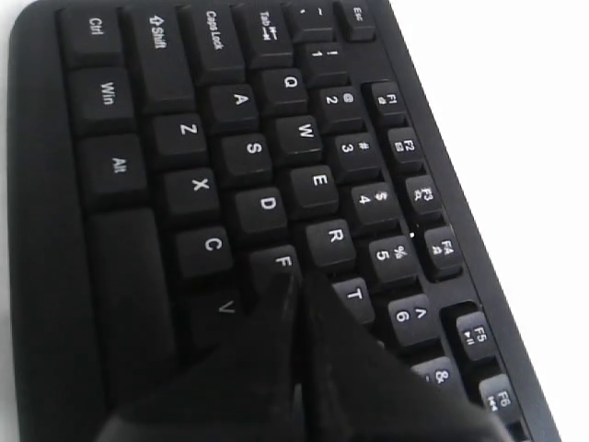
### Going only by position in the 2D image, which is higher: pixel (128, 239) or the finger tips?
pixel (128, 239)

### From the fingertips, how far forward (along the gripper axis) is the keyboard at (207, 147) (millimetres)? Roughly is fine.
42mm

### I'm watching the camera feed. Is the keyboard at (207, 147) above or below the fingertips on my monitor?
above

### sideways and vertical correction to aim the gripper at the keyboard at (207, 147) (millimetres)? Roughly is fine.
left: 29mm; up: 39mm

